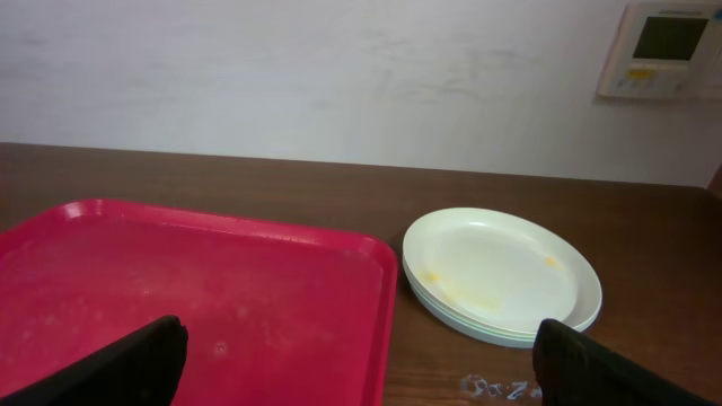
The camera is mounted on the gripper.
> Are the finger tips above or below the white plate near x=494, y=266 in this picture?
The finger tips appear below the white plate near x=494, y=266 in the picture.
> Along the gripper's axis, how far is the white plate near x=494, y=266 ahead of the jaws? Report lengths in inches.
That'd be 10.1 in.
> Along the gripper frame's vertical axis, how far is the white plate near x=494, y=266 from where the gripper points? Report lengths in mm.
It's 154 mm down.
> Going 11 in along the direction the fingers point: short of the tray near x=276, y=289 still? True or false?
false
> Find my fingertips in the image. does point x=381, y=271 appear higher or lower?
Point x=381, y=271 is higher in the image.
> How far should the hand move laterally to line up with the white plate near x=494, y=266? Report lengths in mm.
It comes to 145 mm right.
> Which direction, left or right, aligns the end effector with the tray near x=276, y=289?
Left, as far as I can tell.
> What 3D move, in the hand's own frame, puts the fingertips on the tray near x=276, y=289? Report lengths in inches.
Move 3.1 in left, 5.9 in down and 8.3 in forward.
